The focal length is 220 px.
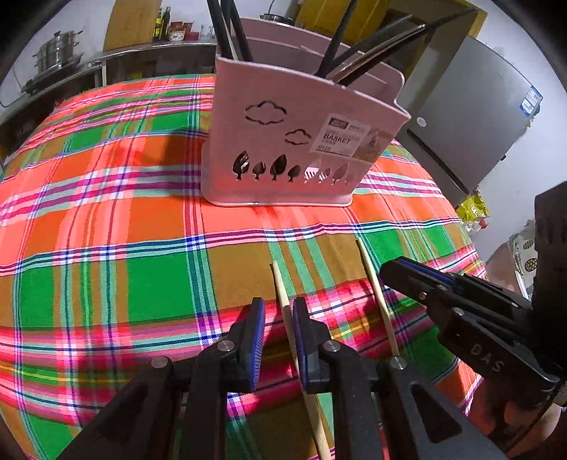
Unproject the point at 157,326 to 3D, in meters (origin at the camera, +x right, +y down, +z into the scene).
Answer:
(-0.072, 0.046, 0.106)

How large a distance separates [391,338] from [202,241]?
0.157m

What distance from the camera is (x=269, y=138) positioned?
0.128 meters

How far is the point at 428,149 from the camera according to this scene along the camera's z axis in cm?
86.4

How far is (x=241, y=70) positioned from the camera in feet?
0.268

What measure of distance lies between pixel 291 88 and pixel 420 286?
0.463ft

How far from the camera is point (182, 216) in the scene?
0.481 feet

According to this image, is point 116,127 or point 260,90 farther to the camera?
point 116,127

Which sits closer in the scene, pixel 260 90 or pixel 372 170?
pixel 260 90

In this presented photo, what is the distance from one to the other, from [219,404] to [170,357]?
0.232ft

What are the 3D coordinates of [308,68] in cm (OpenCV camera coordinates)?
(2.0, -13.3, 12.0)

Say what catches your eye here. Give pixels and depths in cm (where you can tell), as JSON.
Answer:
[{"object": "pink utensil basket", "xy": [284, 142], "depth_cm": 13.3}, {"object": "counter", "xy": [131, 52]}]

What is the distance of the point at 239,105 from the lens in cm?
10.2

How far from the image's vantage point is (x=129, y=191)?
0.460 feet

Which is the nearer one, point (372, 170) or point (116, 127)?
point (116, 127)

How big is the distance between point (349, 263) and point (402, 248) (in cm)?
7.6

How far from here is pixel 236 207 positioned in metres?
0.167

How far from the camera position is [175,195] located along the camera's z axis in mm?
154
